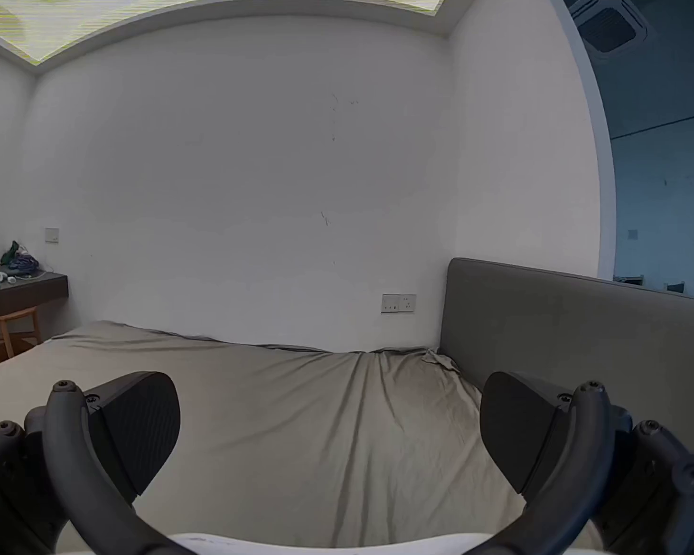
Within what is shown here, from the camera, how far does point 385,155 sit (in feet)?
4.036

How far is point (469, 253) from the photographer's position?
1.220 meters

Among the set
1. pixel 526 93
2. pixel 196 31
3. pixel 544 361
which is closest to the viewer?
pixel 544 361

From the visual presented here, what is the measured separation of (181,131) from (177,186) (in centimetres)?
30.0

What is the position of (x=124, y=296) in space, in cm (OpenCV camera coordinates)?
(-123.0, 14.3, 116.3)

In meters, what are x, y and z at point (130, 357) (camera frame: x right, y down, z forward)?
(-0.926, 0.377, 0.897)

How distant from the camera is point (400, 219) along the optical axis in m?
1.288

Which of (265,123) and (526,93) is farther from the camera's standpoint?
(265,123)

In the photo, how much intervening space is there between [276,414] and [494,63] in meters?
1.648

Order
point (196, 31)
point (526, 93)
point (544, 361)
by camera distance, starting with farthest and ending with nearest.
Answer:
point (196, 31), point (526, 93), point (544, 361)

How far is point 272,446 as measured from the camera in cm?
63.3

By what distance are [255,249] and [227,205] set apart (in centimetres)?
25.6

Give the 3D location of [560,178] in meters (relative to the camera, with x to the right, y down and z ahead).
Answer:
(0.689, -0.289, 0.648)

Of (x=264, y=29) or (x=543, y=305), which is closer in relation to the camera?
(x=543, y=305)

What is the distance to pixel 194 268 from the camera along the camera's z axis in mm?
1196

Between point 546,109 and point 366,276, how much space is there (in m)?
1.055

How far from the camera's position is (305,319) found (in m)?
1.306

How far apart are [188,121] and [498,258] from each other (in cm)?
161.0

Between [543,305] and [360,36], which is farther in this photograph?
[360,36]

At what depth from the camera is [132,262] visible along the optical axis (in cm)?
114.3

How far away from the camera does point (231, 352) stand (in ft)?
3.814

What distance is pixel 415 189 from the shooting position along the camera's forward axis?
50.19 inches

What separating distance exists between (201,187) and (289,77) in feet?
2.390
